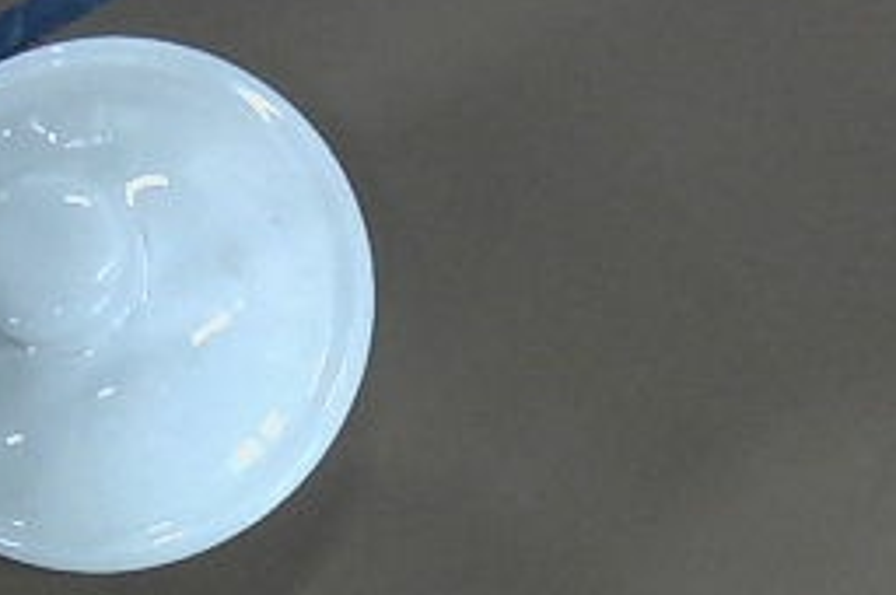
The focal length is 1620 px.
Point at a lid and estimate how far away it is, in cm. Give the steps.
Position in the image: (106, 285)
Edge pixels: (106, 40), (106, 568)
Size in the image = 568 - 40 = 528 px
Physical size ≈ 10.3 cm
Distance from the camera = focal length · physical size / size in the image = 1620 · 10.3 / 528 = 31.6 cm
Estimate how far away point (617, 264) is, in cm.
30.9
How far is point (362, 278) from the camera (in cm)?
31.3
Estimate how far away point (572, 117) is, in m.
0.313
